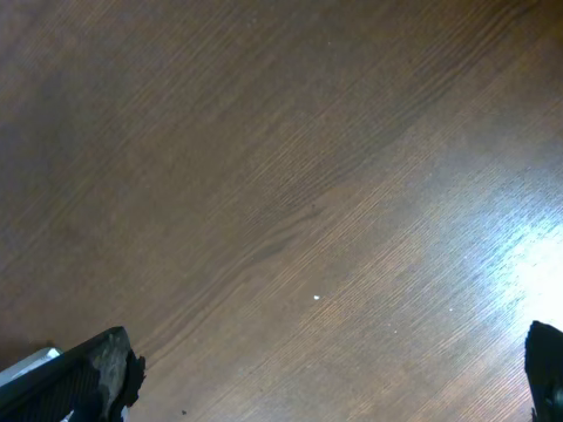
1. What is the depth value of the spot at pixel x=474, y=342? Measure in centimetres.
36.4
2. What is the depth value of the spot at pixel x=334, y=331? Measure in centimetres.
37.8
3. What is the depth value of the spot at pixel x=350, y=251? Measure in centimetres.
36.7
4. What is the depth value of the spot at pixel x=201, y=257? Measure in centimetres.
38.4
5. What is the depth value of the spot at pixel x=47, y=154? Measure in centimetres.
38.9
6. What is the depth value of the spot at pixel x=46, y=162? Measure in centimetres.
39.0
